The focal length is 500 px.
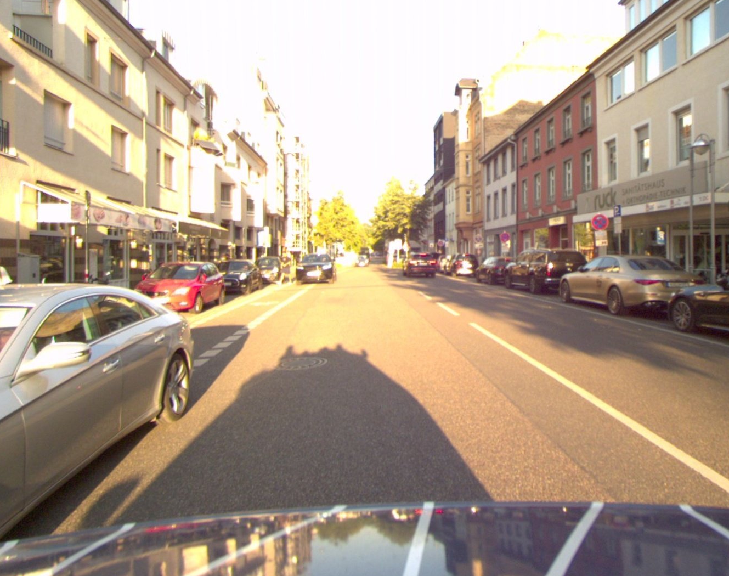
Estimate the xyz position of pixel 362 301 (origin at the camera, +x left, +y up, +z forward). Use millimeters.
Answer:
(-66, -420, 16851)

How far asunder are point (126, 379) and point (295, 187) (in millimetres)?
62112

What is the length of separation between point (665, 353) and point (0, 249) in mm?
15731

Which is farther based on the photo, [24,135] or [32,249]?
[32,249]

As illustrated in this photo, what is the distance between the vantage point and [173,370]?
17.1 ft

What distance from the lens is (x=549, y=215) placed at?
88.6 ft

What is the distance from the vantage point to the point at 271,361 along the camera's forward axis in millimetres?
8144

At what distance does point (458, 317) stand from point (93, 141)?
14.6 metres

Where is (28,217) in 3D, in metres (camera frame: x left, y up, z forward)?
(9.22, 2.02, 15.27)

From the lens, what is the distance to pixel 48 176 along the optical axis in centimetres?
1610

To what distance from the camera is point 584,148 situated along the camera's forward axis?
2249cm

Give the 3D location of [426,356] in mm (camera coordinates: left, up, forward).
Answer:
(-1012, -1044, 7694)

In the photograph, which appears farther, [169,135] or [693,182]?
[169,135]

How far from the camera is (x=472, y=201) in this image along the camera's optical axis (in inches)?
1846

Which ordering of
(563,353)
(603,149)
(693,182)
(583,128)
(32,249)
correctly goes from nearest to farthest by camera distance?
(563,353)
(693,182)
(32,249)
(603,149)
(583,128)

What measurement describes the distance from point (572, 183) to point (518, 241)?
9.07 metres

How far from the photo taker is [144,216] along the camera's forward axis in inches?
770

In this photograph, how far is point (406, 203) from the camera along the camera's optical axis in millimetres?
57384

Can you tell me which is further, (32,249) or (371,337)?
(32,249)

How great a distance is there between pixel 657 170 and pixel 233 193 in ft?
89.9

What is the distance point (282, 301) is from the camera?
18329mm

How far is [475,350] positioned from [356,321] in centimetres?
441

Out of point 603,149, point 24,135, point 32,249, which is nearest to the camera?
point 24,135
